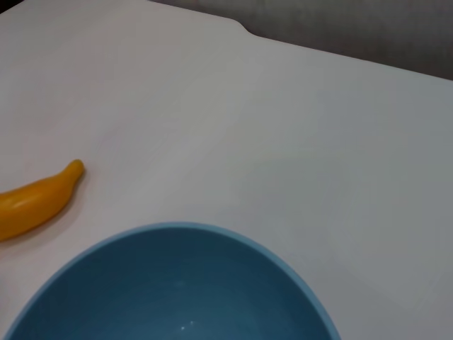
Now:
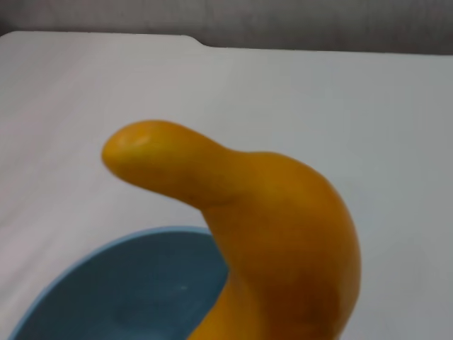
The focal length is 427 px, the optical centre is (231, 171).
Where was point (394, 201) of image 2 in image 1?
[410, 214]
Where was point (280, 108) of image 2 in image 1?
[316, 108]
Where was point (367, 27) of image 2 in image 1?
[410, 43]
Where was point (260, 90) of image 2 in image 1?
[299, 87]
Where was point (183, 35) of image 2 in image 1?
[231, 18]
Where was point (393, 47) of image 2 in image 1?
[432, 66]
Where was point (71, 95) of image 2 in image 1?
[117, 60]
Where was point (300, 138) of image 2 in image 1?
[331, 140]
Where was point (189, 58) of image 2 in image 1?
[234, 43]
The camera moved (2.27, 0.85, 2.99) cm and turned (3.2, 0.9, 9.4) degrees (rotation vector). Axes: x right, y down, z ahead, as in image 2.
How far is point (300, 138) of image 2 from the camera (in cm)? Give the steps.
Same point in image 1: (331, 140)
Lens distortion: small
Without the rotation = (331, 140) rotated by (-3.2, -0.9, -9.4) degrees = (319, 149)
Disparity in x = 319 - 300 = 19 px
Pixels from centre = 319 - 231 = 88 px
Depth = (focal length * move right - pixels from centre * move ahead) / disparity = (427 * 2.27 - 88 * 2.99) / 19 = (969.29 - 263.12) / 19 = 706.17 / 19 = 37.2 cm
